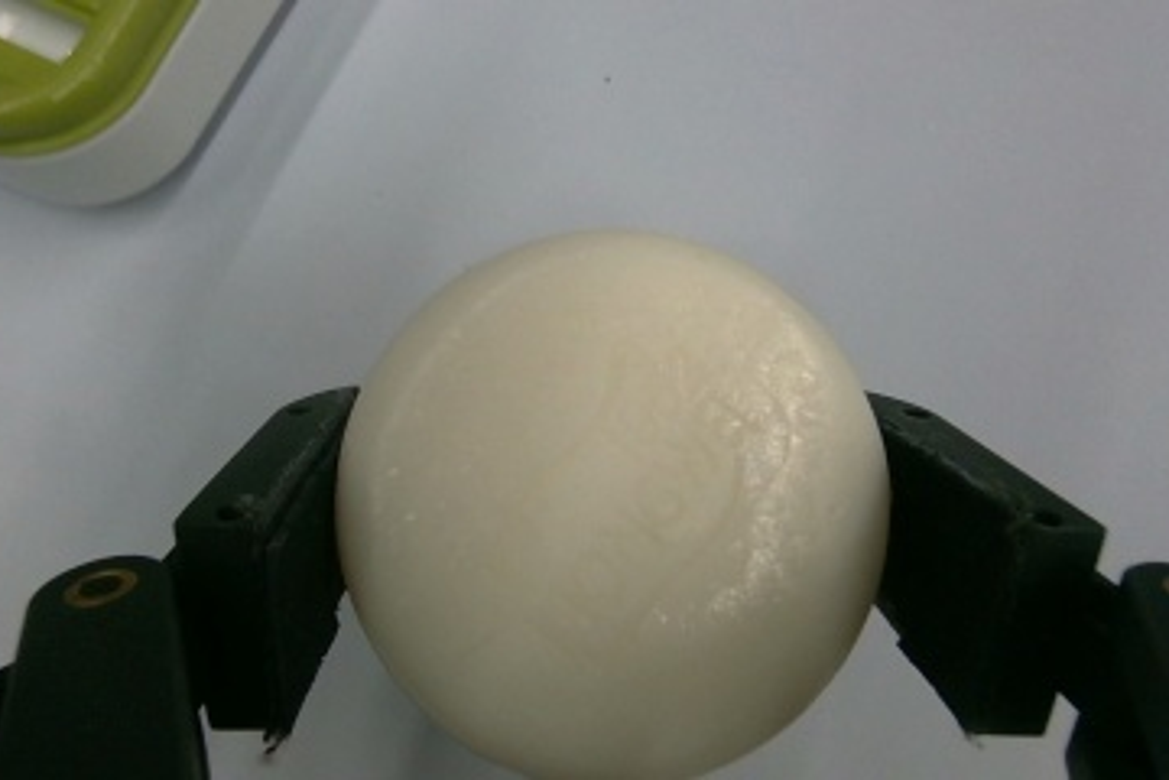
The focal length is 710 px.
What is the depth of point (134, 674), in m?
0.054
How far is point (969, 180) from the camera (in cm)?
15.0
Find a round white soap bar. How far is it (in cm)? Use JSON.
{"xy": [615, 511], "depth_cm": 7.1}
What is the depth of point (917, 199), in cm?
14.9
